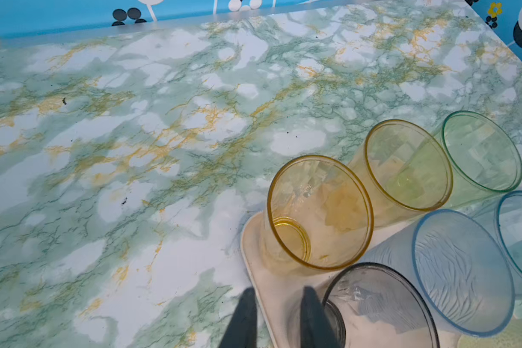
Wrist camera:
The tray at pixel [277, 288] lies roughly 24.2 cm from the fingertips.
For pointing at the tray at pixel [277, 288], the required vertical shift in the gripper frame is down.
